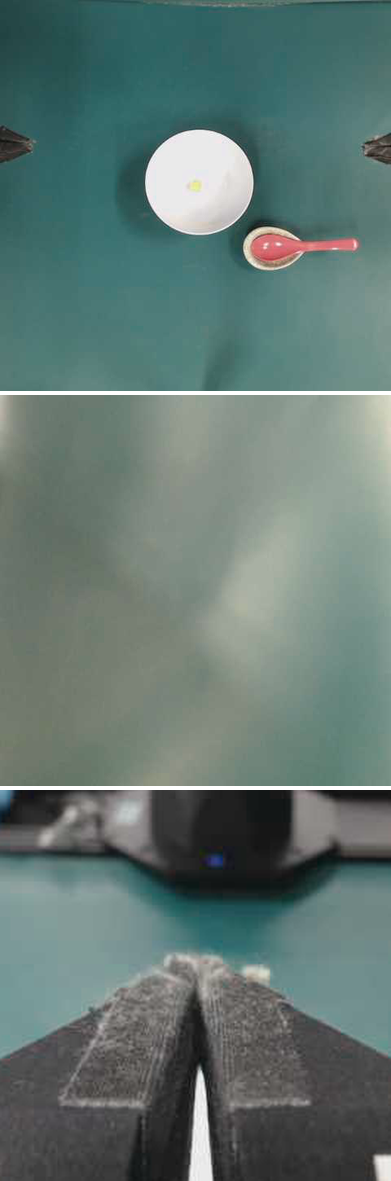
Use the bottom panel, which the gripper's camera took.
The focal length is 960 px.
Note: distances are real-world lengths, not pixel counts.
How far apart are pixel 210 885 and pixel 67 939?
133mm

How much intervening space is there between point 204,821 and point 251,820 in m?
0.038

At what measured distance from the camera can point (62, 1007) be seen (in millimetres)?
636

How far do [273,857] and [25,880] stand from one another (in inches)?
7.95

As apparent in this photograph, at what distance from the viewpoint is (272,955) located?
0.693 m

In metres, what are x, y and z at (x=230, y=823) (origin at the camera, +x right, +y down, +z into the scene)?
(0.028, -0.129, 0.757)

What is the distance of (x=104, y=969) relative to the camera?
2.213ft

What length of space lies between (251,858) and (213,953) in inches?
4.48

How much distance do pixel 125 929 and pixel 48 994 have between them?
0.097 metres

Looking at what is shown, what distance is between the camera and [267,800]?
2.485ft

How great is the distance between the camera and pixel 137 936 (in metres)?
0.710

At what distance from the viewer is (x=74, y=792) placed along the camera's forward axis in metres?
0.929

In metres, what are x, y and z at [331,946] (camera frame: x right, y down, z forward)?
(0.100, -0.028, 0.705)

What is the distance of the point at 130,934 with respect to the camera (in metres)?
0.712

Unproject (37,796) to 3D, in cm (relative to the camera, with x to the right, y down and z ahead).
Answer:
(-15.2, -18.2, 92.4)

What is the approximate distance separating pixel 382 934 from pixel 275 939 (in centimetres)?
8.3

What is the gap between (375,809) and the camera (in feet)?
2.990

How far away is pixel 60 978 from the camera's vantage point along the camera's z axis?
2.182 ft
